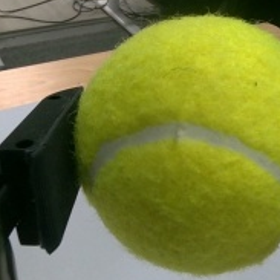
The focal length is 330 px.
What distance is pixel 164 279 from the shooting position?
0.253m

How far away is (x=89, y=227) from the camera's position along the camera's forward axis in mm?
279

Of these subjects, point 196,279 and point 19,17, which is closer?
point 196,279

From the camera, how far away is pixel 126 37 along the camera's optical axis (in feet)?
6.297

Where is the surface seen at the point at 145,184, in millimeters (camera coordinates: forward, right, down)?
(74, 2, 10)

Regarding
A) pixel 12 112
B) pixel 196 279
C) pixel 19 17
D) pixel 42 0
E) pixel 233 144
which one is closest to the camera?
pixel 233 144

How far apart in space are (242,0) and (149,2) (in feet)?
2.983

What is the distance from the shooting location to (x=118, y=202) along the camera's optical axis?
0.080 metres

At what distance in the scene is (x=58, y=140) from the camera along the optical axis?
89 mm

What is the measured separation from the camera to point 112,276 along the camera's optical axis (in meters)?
0.251

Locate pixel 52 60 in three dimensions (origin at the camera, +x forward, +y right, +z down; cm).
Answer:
(165.2, -41.6, -38.6)

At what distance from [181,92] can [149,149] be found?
1.4 centimetres

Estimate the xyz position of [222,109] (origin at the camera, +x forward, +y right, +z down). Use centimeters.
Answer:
(6.8, 1.7, -0.6)

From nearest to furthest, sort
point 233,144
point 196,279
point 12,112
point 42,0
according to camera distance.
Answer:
point 233,144
point 196,279
point 12,112
point 42,0

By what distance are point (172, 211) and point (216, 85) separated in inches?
1.15

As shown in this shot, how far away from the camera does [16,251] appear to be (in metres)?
0.258

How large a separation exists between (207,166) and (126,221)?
26 mm

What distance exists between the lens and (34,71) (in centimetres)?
45.9

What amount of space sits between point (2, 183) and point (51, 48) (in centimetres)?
176.1

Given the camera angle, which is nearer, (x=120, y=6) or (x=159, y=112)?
(x=159, y=112)

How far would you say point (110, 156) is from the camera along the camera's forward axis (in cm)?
7.9

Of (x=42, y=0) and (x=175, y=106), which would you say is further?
(x=42, y=0)
